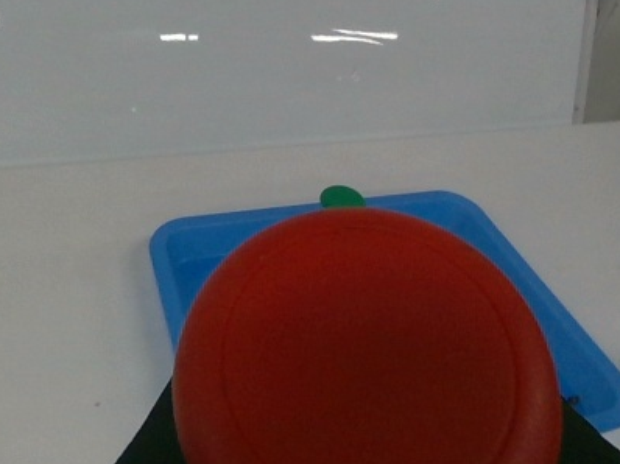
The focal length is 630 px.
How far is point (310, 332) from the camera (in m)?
0.064
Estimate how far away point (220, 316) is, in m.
0.066
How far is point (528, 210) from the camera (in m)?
0.699
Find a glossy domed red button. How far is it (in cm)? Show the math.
Position in the image: (365, 371)
Edges: (176, 362), (552, 362)
Span in the image = 552 - 176 = 376 px
Actual span: about 3.9 cm
Distance = focal length * actual span / span in the image = 630 * 3.9 / 376 = 6.5 cm
